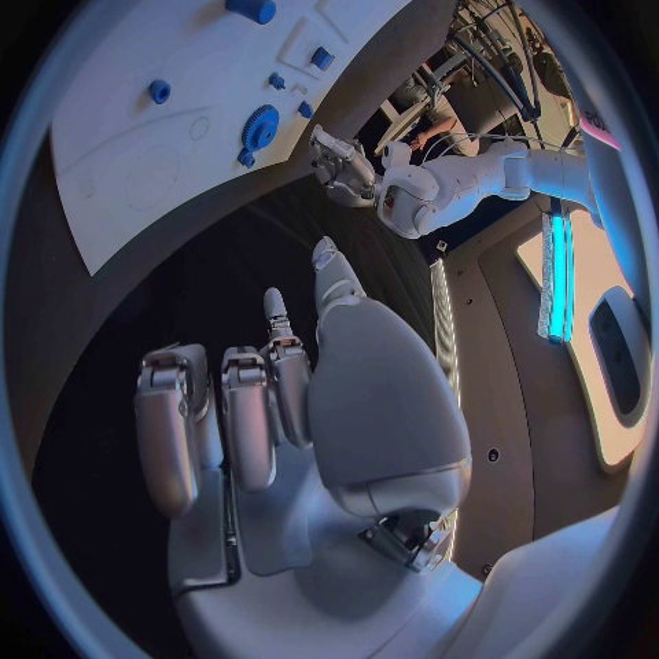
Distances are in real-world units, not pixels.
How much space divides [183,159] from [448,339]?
79.47 inches

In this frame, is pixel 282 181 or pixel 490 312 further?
pixel 490 312

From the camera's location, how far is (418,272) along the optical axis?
2.053 m

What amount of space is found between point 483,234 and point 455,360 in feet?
5.187

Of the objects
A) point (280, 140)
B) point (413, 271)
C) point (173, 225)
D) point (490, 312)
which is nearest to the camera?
point (173, 225)

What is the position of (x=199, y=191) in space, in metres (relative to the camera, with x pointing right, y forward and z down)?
(-0.176, 0.200, -0.155)

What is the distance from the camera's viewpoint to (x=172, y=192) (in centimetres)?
15.4

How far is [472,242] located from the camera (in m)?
1.908

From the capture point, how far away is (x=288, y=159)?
36.4cm

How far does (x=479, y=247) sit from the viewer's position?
174.9 centimetres

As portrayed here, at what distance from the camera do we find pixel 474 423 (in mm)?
992

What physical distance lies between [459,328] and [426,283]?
78.4 centimetres

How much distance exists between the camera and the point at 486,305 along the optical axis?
1.349 metres

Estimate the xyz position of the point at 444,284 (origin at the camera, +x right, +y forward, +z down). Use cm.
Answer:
(153.3, 206.3, -44.9)

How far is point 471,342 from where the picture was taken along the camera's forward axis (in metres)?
1.337

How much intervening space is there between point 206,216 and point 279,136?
0.171 m

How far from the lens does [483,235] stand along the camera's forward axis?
5.798 ft

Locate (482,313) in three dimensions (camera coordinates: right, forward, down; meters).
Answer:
(1.474, 1.356, -0.112)

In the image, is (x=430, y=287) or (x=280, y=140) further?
(x=430, y=287)

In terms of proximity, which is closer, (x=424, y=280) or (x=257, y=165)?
(x=257, y=165)

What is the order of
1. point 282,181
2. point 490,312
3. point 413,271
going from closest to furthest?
point 282,181, point 490,312, point 413,271

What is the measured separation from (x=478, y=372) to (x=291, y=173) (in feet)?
5.293

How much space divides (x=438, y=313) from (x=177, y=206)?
2290 mm
